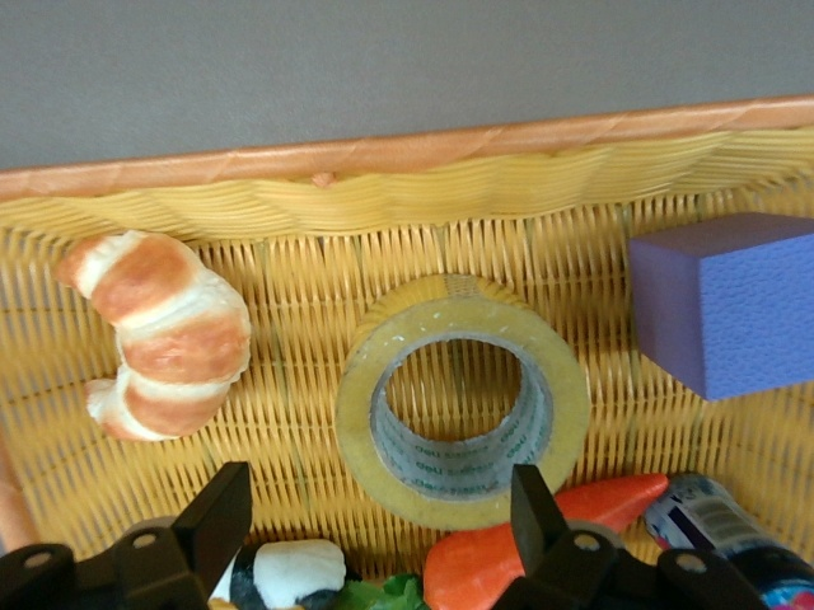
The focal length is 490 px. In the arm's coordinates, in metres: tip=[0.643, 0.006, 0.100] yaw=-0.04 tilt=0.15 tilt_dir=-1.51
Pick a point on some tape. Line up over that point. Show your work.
Tape: pixel (358, 414)
Spot straight below the gripper: (386, 403)
Gap right in the picture ≈ -0.011 m
Gap up in the picture ≈ 0.006 m (as if seen from straight overhead; perspective puts the point's pixel below the landing spot)
Picture right, in the arm's axes = (cos(yaw), sin(yaw)) = (cos(-0.04), sin(-0.04)) = (0.999, -0.040)
Picture up, in the arm's axes = (-sin(yaw), cos(yaw)) = (0.040, 0.999)
Move = gap right · picture right + gap up · picture up = -0.011 · (0.999, -0.040) + 0.006 · (0.040, 0.999) = (-0.011, 0.006) m
Goal = tip + move = (0.643, 0.006) + (-0.011, 0.006) = (0.632, 0.012) m
Distance to move = √((-0.011)² + 0.006²) = 0.013 m
Already lined up (within 0.02 m)? 0.013 < 0.02, so yes
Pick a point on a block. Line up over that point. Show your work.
Block: pixel (730, 311)
Spot straight below the gripper: (386, 403)
Gap right in the picture ≈ 0.134 m
Gap up in the picture ≈ 0.052 m
Picture right, in the arm's axes = (cos(yaw), sin(yaw)) = (cos(-0.04), sin(-0.04)) = (0.999, -0.040)
Picture up, in the arm's axes = (-sin(yaw), cos(yaw)) = (0.040, 0.999)
Move = gap right · picture right + gap up · picture up = 0.134 · (0.999, -0.040) + 0.052 · (0.040, 0.999) = (0.136, 0.047) m
Goal = tip + move = (0.643, 0.006) + (0.136, 0.047) = (0.779, 0.053) m
Distance to move = √(0.136² + 0.047²) = 0.144 m
Already lined up (within 0.02 m)? 0.144 ≥ 0.02, so no
